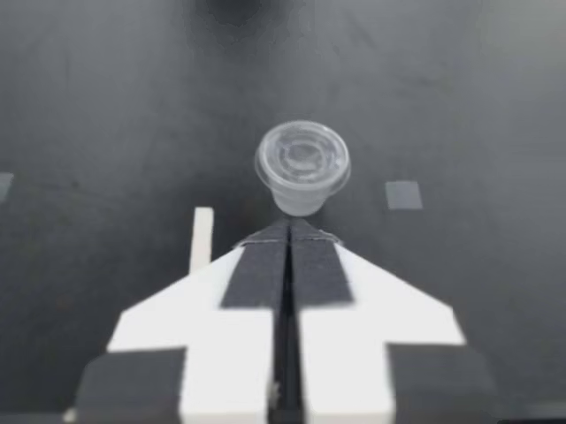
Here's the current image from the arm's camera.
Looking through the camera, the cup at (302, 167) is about 0.262m away.
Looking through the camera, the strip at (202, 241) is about 0.273m away.
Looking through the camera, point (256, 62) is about 0.347m away.
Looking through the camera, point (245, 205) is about 0.286m away.
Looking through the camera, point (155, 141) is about 0.305m away.
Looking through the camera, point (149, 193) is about 0.286m away.
